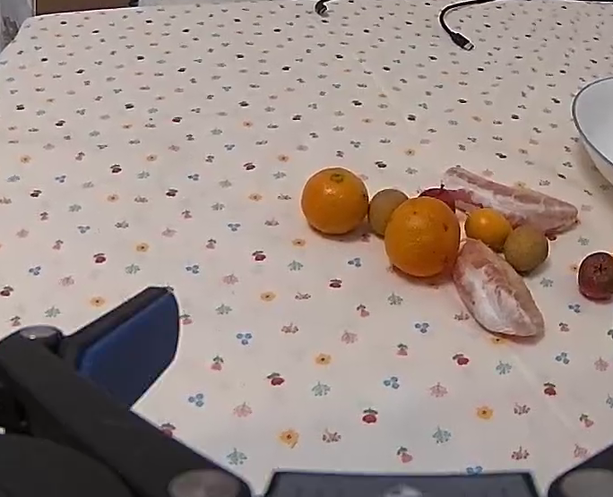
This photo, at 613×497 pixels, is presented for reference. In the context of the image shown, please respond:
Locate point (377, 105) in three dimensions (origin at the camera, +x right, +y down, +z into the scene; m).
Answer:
(0.055, -0.112, 0.513)

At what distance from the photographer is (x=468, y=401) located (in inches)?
11.84

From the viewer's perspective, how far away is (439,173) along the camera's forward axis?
1.454 feet

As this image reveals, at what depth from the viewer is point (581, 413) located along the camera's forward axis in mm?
294

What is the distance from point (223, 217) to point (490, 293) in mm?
163

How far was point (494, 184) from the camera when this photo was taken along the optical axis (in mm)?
409

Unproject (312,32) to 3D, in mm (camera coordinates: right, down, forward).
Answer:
(3, -206, 619)

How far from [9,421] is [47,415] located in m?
0.02

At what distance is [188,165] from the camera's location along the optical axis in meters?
0.44

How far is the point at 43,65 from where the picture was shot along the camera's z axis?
53.5 cm

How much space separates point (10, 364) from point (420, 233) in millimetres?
275

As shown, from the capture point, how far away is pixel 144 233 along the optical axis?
0.38m

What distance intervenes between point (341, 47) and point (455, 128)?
0.545 feet

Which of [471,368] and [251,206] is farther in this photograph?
[251,206]

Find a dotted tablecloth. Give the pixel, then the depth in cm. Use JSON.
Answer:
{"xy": [193, 111], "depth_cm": 48.9}

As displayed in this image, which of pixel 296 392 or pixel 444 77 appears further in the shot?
pixel 444 77

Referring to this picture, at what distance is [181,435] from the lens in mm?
281

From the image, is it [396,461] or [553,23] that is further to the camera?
[553,23]
